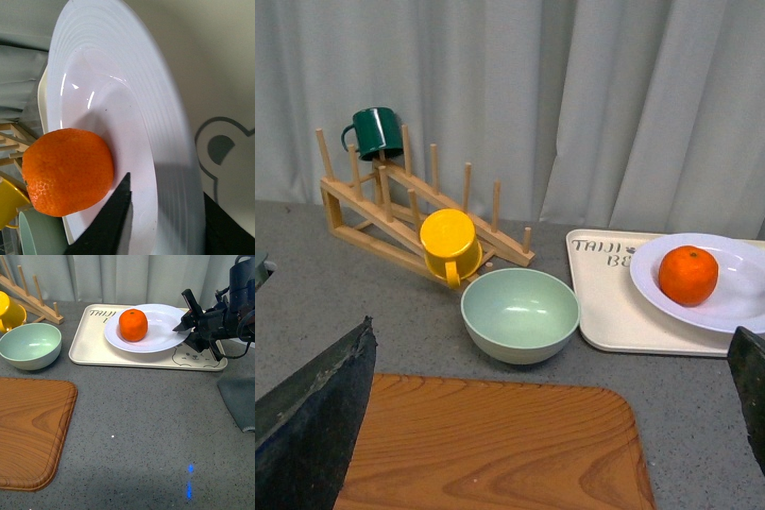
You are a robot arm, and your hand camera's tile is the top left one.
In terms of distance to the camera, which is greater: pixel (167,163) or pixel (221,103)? pixel (221,103)
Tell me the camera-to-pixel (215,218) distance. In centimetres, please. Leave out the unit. 6.8
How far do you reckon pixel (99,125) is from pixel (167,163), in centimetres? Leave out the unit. 12.4
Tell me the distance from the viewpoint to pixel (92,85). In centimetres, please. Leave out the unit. 18.4
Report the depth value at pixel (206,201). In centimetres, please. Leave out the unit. 7.7
